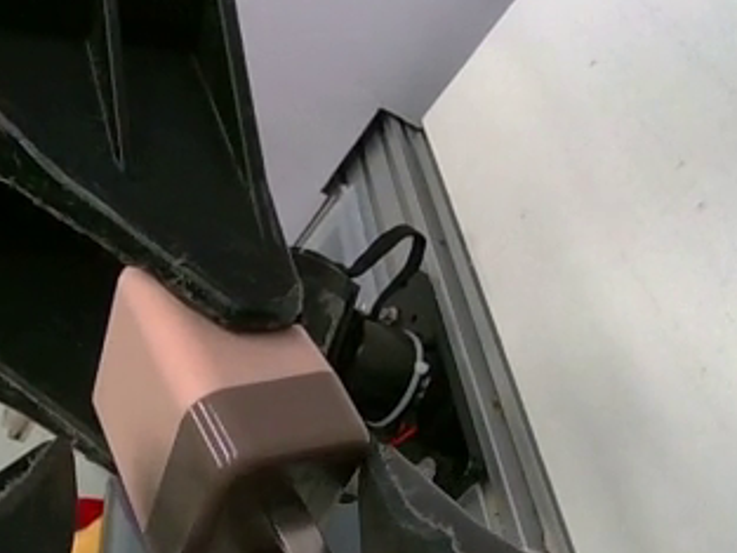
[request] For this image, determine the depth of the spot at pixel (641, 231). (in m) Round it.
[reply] about 0.50 meters
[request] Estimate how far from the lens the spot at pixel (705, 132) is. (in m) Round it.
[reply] about 0.49 meters
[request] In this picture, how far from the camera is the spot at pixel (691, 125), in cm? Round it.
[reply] about 50 centimeters
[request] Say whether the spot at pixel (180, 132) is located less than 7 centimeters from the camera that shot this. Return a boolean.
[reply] false
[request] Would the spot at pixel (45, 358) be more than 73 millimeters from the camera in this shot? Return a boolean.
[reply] true
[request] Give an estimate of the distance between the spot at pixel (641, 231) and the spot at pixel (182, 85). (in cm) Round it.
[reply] about 37 centimeters
